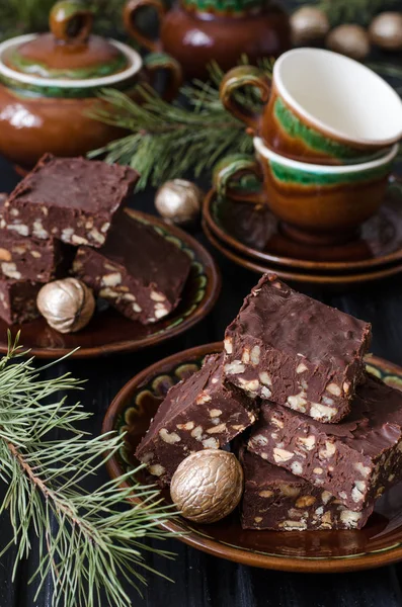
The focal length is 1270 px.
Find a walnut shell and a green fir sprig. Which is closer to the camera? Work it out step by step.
Walnut shell: at (208, 486), depth ≈ 57.0 cm
Green fir sprig: at (174, 131), depth ≈ 86.7 cm
Comparison: 57.0 < 86.7
Closer to the camera: walnut shell
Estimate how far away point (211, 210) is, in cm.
79.9
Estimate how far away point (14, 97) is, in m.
0.82
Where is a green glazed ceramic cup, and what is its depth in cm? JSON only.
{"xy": [309, 192], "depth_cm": 74.3}
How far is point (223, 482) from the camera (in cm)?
57.3
